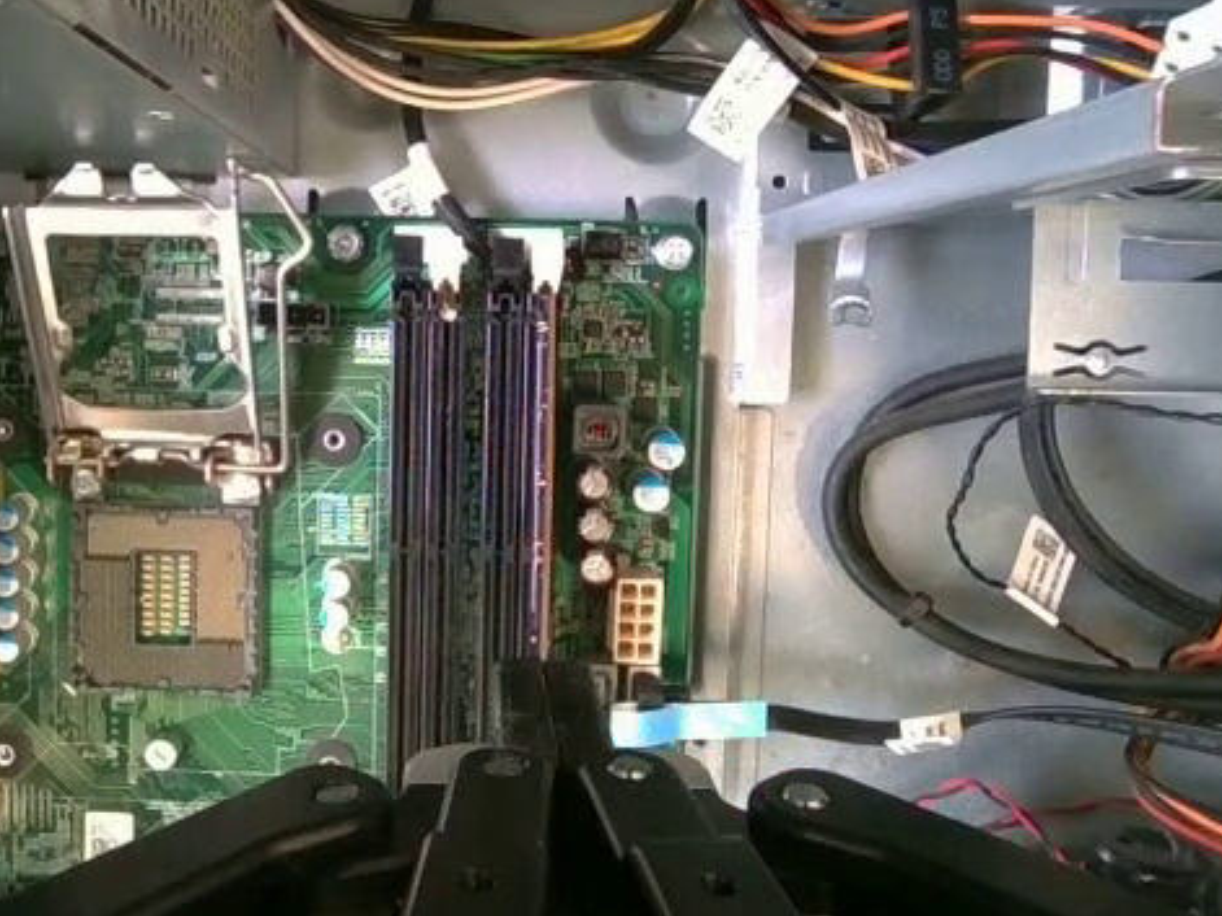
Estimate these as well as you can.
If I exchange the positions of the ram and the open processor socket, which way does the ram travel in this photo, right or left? left
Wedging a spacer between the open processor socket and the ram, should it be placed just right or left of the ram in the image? left
